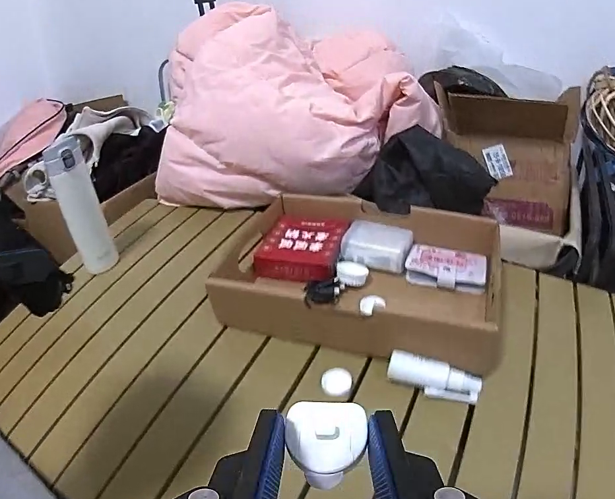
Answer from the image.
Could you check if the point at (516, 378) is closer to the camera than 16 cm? No
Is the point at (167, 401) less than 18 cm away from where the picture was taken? No
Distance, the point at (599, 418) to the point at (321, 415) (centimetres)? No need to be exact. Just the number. 36
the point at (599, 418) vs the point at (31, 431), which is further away point at (31, 431)
